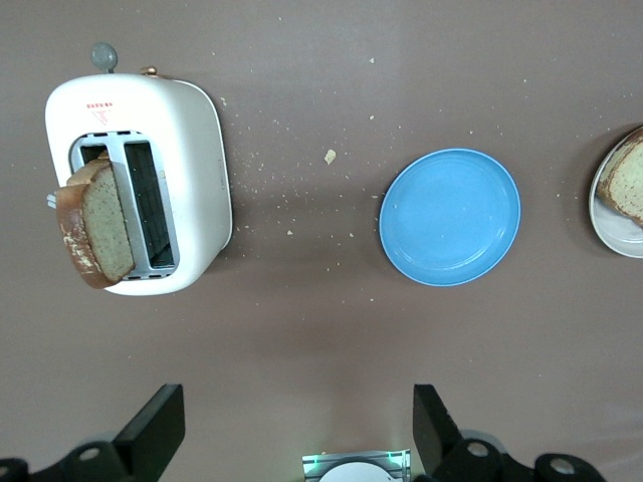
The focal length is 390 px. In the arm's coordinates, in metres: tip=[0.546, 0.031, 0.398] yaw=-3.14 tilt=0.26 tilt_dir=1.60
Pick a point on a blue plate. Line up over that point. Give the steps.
Blue plate: at (449, 216)
Going straight down, the gripper lands at: (314, 191)
Gap right in the image ≈ 0.193 m
Gap up in the image ≈ -0.039 m
Image right, in the arm's axes = (cos(yaw), sin(yaw)) = (cos(-3.14), sin(-3.14)) = (-1.000, -0.002)
Image up, in the arm's axes = (-sin(yaw), cos(yaw)) = (0.002, -1.000)
Move = gap right · image right + gap up · image up = 0.193 · (-1.000, -0.002) + (-0.039) · (0.002, -1.000) = (-0.193, 0.039) m
New position = tip + move = (0.546, 0.031) + (-0.193, 0.039) = (0.353, 0.070) m
Length of the move = √((-0.193)² + 0.039²) = 0.197 m
Lined up before moving (within 0.02 m)? 0.197 ≥ 0.02, so no
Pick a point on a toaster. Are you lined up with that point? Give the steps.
Toaster: at (155, 123)
Going straight down, the gripper lands at: (314, 191)
Gap right in the image ≈ -0.143 m
Gap up in the image ≈ 0.102 m
Image right, in the arm's axes = (cos(yaw), sin(yaw)) = (cos(-3.14), sin(-3.14)) = (-1.000, -0.002)
Image up, in the arm's axes = (-sin(yaw), cos(yaw)) = (0.002, -1.000)
Move = gap right · image right + gap up · image up = -0.143 · (-1.000, -0.002) + 0.102 · (0.002, -1.000) = (0.143, -0.102) m
New position = tip + move = (0.546, 0.031) + (0.143, -0.102) = (0.689, -0.071) m
Length of the move = √(0.143² + (-0.102)²) = 0.176 m
Lined up (within 0.02 m)? 0.176 ≥ 0.02, so no
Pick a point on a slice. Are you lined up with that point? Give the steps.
Slice: at (87, 203)
Going straight down, the gripper lands at: (314, 191)
Gap right in the image ≈ -0.187 m
Gap up in the image ≈ 0.040 m, ignoring height (the point only appears below the landing spot because of the viewpoint)
Image right, in the arm's axes = (cos(yaw), sin(yaw)) = (cos(-3.14), sin(-3.14)) = (-1.000, -0.002)
Image up, in the arm's axes = (-sin(yaw), cos(yaw)) = (0.002, -1.000)
Move = gap right · image right + gap up · image up = -0.187 · (-1.000, -0.002) + 0.040 · (0.002, -1.000) = (0.187, -0.040) m
New position = tip + move = (0.546, 0.031) + (0.187, -0.040) = (0.733, -0.009) m
Length of the move = √(0.187² + (-0.040)²) = 0.191 m
Lined up (within 0.02 m)? 0.191 ≥ 0.02, so no
